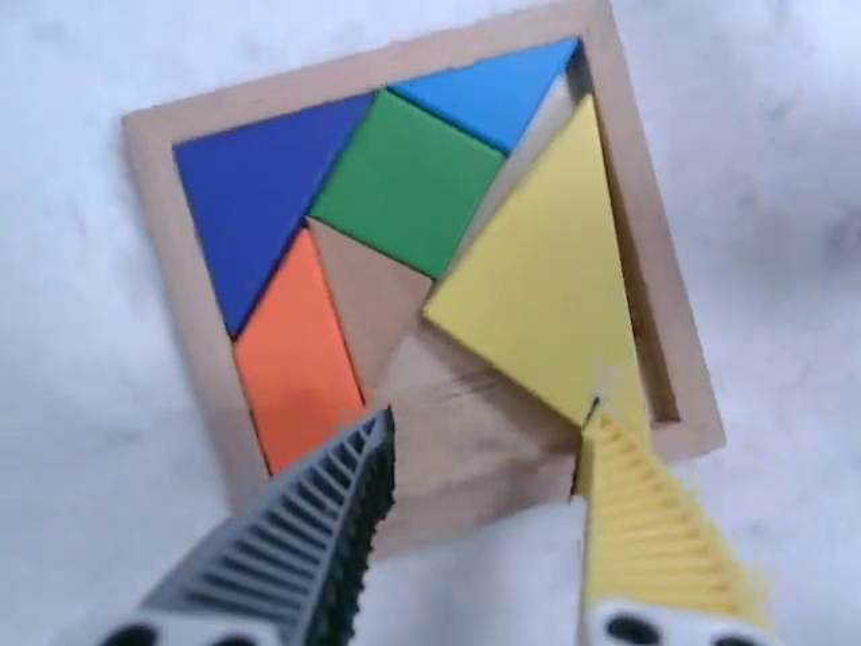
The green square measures 35 millimeters across.
